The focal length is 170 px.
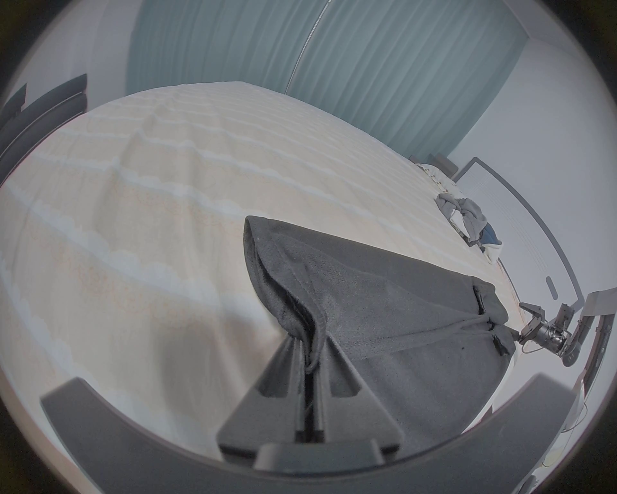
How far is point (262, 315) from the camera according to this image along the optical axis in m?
0.094

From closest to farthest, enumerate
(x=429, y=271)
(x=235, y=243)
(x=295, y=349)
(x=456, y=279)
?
(x=295, y=349)
(x=235, y=243)
(x=429, y=271)
(x=456, y=279)

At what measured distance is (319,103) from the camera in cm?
106.6

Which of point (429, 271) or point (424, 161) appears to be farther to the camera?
point (424, 161)

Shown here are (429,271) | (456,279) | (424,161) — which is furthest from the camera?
(424,161)

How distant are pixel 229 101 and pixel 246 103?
0.050 metres

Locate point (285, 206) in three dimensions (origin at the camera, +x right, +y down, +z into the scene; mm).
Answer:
(-22, -41, 162)

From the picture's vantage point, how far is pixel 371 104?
1050 millimetres

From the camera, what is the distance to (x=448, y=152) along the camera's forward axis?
1.327 m

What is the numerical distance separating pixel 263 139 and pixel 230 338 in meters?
0.281

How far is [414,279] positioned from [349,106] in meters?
1.499

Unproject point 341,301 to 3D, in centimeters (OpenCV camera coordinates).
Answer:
(2.4, 3.9, 11.7)

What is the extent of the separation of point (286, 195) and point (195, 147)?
133mm

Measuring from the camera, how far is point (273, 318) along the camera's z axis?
9.5 cm

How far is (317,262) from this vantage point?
0.406 ft

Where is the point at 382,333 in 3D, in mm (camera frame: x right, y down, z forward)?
(58, 68, 116)

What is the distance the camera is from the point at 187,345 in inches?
2.61

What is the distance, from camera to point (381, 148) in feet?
2.612

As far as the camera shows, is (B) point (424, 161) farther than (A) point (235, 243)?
Yes

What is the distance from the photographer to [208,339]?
0.239 feet

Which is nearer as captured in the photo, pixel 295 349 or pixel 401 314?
pixel 295 349

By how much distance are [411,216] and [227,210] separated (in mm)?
330

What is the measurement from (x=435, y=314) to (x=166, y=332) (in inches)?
9.17
